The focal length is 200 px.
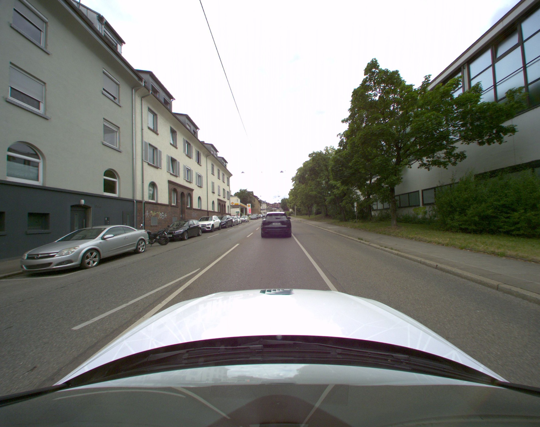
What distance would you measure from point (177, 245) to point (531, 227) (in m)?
16.0

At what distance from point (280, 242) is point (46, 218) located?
1104 cm

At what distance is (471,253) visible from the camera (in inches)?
245

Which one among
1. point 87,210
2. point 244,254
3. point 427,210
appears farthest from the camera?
point 427,210

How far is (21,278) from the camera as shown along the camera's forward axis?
19.5 ft

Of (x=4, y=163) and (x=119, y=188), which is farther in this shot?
(x=119, y=188)

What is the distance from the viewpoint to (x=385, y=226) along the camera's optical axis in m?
13.6

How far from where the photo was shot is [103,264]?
725 cm

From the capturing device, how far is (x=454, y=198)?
33.1 ft

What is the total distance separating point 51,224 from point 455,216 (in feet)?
62.1

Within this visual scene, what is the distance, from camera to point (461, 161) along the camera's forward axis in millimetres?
13482

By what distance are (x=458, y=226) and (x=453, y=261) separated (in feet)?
18.8

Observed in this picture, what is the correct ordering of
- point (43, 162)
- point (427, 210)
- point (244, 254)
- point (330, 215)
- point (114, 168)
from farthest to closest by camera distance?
point (330, 215), point (427, 210), point (114, 168), point (43, 162), point (244, 254)

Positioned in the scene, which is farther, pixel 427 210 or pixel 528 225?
pixel 427 210

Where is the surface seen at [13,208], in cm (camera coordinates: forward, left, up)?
(807, 1039, 16)

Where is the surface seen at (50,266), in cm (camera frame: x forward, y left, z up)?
(607, 670, -160)

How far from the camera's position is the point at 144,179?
53.5 ft

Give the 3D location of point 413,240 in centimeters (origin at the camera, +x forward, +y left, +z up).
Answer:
(917, -632, -126)

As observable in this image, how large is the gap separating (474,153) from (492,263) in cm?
1147

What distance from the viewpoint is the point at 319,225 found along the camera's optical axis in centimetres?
2320

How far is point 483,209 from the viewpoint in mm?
8786

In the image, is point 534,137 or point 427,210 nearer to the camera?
point 534,137

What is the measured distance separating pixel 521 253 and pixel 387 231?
6.69 m
